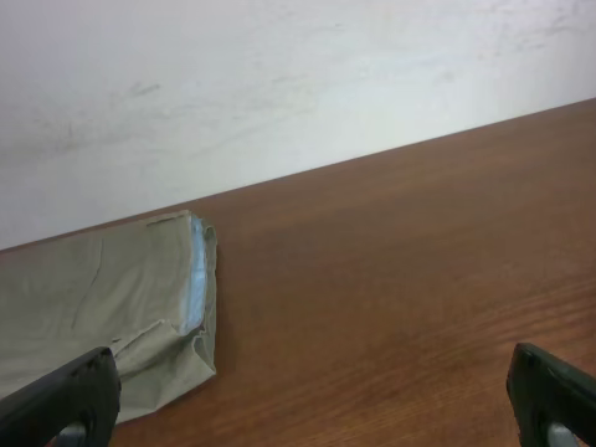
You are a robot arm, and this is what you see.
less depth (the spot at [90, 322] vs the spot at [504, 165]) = the spot at [90, 322]
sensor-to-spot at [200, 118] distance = 57.6 cm
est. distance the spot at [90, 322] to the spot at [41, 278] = 11.5 cm
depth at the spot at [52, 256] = 46.9 cm
